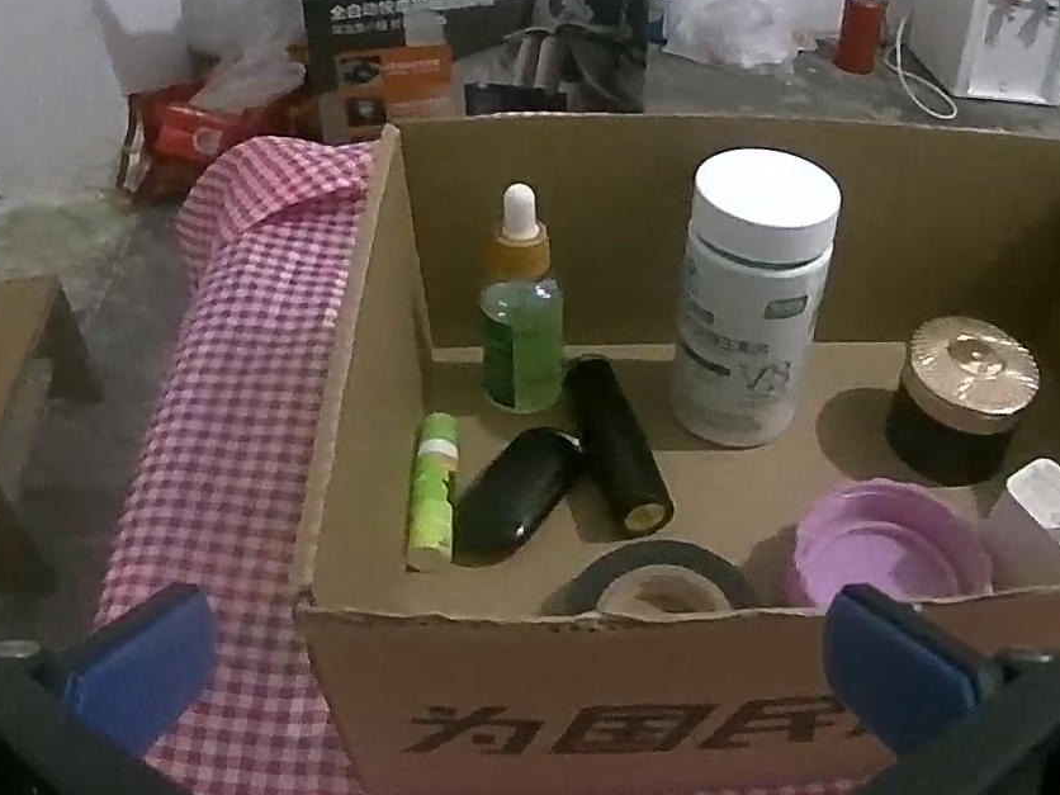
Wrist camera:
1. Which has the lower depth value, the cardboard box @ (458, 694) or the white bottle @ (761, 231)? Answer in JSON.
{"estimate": "cardboard box"}
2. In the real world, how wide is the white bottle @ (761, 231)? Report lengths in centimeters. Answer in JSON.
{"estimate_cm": 5.1}
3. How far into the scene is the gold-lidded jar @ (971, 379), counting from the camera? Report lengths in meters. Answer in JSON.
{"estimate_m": 0.343}
